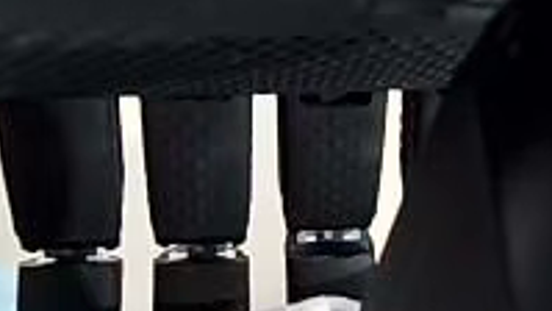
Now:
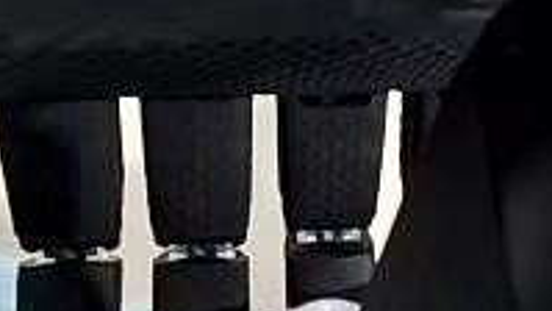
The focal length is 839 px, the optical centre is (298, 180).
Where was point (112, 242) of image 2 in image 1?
on the gripper
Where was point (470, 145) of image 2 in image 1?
on the gripper
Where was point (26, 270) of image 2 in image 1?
on the gripper
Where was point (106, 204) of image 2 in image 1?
on the gripper
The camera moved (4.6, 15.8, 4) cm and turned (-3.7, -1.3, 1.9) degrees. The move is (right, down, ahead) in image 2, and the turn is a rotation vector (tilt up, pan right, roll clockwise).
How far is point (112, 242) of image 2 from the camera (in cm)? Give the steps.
Same point in image 1: it moves with the camera, so can't triangulate
Depth ≈ 12.6 cm
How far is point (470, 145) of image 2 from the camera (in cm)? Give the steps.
Same point in image 1: it moves with the camera, so can't triangulate
Depth ≈ 7.0 cm
